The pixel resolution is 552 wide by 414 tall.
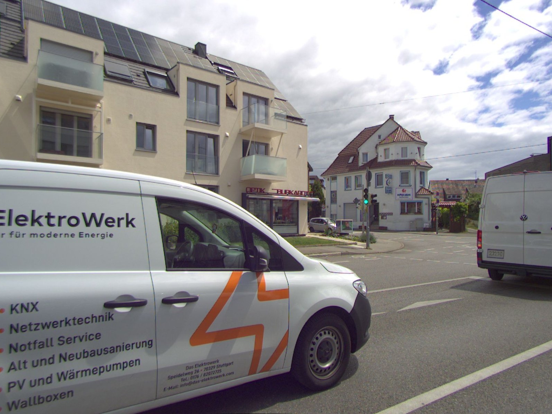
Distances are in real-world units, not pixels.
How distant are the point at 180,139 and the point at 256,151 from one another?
202 inches

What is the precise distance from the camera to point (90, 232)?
2020mm

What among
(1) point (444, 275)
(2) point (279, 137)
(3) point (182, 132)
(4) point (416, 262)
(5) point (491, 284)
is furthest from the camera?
(2) point (279, 137)

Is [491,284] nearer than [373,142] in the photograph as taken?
Yes

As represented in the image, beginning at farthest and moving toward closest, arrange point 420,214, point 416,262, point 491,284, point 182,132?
point 420,214 → point 182,132 → point 416,262 → point 491,284

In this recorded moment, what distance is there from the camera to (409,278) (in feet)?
28.4

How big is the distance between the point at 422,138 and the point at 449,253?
30512mm

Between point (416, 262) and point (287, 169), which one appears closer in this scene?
point (416, 262)

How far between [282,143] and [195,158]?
20.4 feet

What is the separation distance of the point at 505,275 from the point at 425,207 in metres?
32.8

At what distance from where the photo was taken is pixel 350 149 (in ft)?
156

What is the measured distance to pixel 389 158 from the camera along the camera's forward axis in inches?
1639

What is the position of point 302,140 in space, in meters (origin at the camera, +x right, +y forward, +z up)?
(1.80, 23.37, 4.38)

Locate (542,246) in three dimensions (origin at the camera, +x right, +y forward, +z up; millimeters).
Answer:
(5523, 7387, -785)

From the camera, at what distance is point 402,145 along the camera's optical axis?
1636 inches

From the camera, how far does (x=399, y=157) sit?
41211mm

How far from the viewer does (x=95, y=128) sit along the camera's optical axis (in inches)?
591

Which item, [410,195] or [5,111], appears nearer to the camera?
[5,111]

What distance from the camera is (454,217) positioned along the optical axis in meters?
40.8

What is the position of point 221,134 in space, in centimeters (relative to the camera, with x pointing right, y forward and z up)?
(-315, 1930, 400)

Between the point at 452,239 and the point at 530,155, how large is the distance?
78.2ft

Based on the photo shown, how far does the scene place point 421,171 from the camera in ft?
137

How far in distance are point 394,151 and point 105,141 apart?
34446mm
